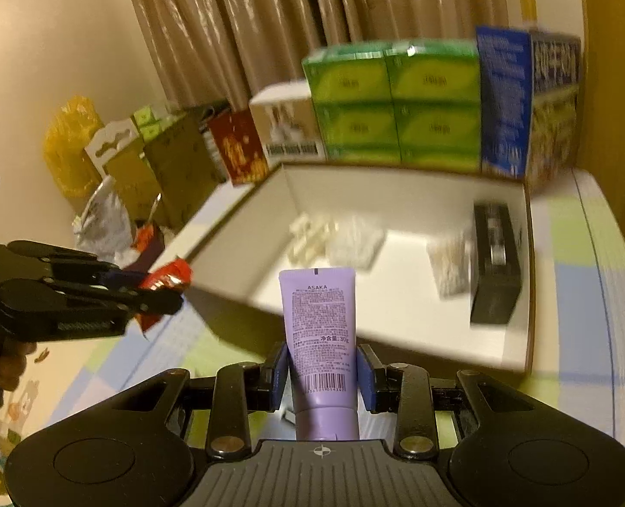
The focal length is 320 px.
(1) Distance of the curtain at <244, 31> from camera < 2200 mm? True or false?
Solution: True
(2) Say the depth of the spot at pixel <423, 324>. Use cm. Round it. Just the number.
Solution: 34
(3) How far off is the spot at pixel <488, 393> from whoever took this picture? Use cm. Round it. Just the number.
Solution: 7
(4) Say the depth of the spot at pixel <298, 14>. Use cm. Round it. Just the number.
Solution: 114
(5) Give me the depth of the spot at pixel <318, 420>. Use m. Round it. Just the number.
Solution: 0.12
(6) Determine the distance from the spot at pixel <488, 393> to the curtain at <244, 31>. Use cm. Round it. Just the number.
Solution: 165
